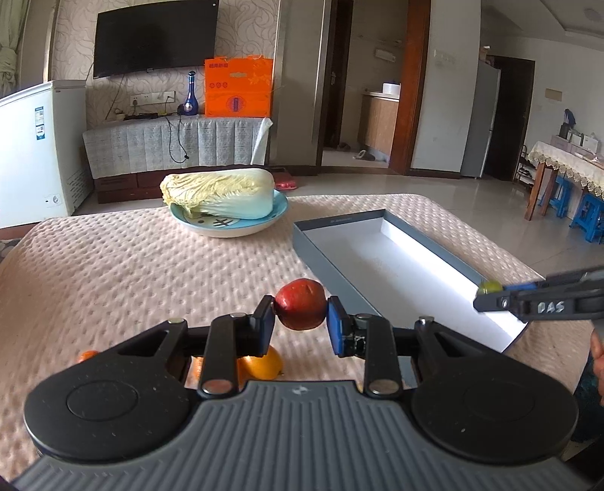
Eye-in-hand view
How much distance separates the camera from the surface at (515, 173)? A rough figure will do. ~3.2 m
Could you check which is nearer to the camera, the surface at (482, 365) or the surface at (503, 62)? the surface at (482, 365)
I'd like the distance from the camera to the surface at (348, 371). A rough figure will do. ~0.2 m
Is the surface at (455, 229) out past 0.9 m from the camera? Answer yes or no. no
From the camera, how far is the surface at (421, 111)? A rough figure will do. ~2.3 m
